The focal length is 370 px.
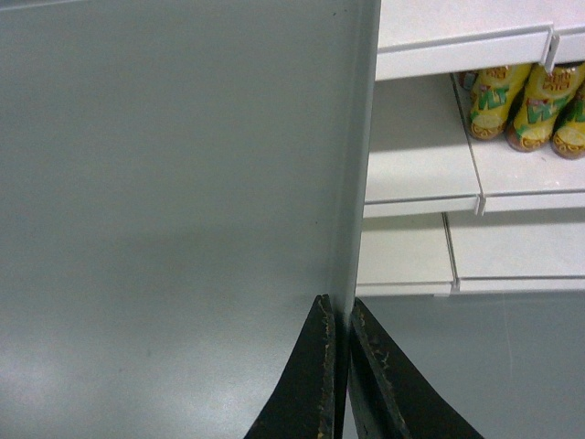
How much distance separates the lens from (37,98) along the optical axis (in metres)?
0.172

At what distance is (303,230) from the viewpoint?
0.115 metres

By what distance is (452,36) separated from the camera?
1.241 feet

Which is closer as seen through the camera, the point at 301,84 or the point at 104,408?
the point at 104,408

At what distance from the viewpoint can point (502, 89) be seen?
57.3 cm

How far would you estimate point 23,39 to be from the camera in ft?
0.637

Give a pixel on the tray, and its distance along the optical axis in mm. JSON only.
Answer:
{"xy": [184, 183], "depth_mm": 133}

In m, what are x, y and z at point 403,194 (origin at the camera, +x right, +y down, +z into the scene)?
(0.184, -0.056, 0.646)

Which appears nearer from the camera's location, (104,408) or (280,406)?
(280,406)

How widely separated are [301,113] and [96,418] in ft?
0.391

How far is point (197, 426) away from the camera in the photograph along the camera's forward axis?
0.106 m

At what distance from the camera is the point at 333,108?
13.4 cm

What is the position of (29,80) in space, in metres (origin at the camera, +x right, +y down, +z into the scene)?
(-0.132, -0.072, 0.179)

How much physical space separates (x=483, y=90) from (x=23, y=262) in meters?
0.657

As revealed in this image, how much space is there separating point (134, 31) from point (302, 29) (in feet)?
0.281

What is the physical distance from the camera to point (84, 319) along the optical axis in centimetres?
12.5

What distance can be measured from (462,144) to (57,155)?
67.4 cm

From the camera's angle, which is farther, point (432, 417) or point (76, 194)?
point (76, 194)
